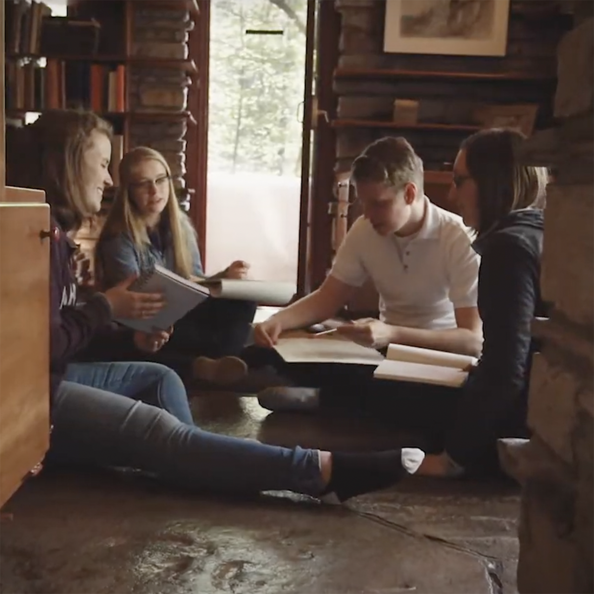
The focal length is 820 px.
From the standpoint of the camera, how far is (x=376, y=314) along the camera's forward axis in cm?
367

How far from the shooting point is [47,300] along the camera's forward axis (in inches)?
45.1

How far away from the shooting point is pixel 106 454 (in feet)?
5.39

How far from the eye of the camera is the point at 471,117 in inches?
163

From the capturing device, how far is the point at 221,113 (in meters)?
4.99

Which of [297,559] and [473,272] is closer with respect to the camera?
[297,559]

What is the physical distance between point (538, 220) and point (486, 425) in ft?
1.44

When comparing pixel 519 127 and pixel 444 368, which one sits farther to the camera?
pixel 519 127

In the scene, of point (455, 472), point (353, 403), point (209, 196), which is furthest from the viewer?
point (209, 196)

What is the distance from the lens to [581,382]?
0.95m

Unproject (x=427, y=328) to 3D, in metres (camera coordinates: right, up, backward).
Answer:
(0.35, -0.09, -2.22)

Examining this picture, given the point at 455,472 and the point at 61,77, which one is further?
the point at 61,77

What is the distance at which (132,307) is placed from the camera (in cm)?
172

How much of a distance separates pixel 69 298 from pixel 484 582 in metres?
0.89

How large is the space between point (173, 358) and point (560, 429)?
172cm

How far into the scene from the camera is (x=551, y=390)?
3.38 ft

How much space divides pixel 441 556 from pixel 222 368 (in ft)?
3.47

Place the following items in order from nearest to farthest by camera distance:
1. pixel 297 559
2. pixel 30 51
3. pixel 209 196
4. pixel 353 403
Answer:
pixel 297 559
pixel 353 403
pixel 30 51
pixel 209 196

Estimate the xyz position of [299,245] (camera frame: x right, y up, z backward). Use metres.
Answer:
(0.01, 0.26, -4.05)

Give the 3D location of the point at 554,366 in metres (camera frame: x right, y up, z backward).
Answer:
(0.32, -0.09, -1.04)

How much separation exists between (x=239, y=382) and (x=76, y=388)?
3.39 feet

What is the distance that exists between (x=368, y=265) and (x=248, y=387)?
23.4 inches

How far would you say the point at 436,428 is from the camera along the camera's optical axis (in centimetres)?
204
